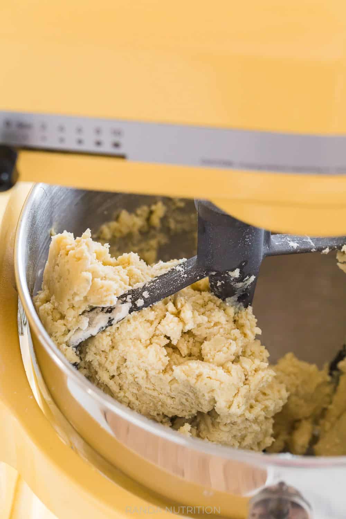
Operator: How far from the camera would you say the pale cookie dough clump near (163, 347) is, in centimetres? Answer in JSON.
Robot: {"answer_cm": 42.1}
